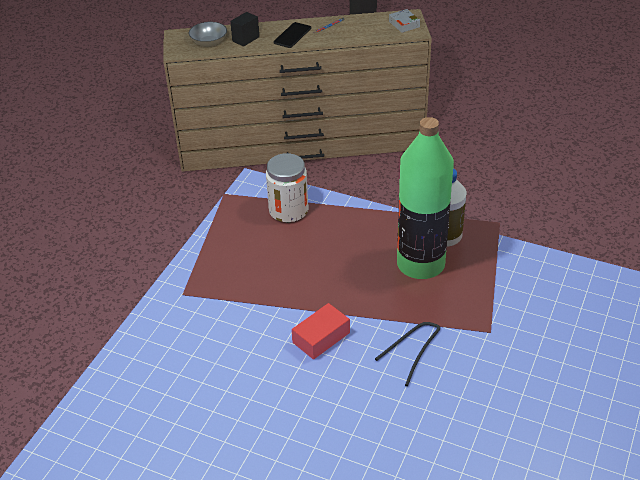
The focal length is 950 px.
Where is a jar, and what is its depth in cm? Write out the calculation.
Location: (287, 187)
Edges: (285, 153), (288, 221)
Span in the image = √((288 − 285)² + (221 − 153)²) = 68 px
Real span ≈ 12.9 cm
Distance from the camera = focal length × real span / span in the image = 950 × 12.9 / 68 = 180.2 cm
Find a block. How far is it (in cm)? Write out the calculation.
Location: (320, 331)
Edges: (298, 347), (343, 314)
Span in the image = √((343 − 298)² + (347 − 314)²) = 56 px
Real span ≈ 9.4 cm
Distance from the camera = focal length × real span / span in the image = 950 × 9.4 / 56 = 159.5 cm
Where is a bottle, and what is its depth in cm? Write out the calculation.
Location: (424, 203)
Edges: (399, 197), (450, 199)
Span in the image = √((450 − 399)² + (199 − 197)²) = 51 px
Real span ≈ 8.5 cm
Distance from the camera = focal length × real span / span in the image = 950 × 8.5 / 51 = 158.3 cm
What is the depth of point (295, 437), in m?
1.463
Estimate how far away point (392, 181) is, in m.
3.215
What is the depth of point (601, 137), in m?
3.360
